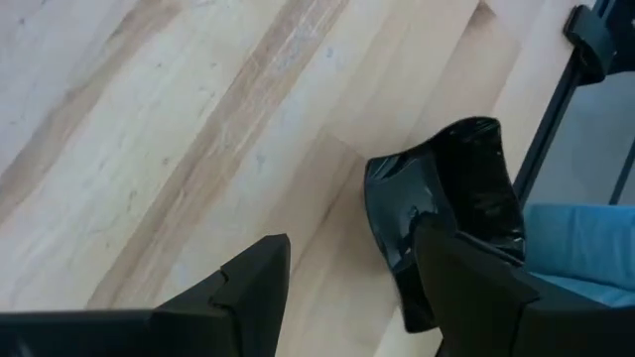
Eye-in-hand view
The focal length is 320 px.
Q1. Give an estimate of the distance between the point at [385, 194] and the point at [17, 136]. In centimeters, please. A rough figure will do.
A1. 15

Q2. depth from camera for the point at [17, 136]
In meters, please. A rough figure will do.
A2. 0.11

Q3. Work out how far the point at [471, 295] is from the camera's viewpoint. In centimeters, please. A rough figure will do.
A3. 7

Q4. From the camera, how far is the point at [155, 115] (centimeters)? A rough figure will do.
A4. 13

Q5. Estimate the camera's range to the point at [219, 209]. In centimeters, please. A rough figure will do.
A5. 14

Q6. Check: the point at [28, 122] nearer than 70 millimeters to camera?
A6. nope

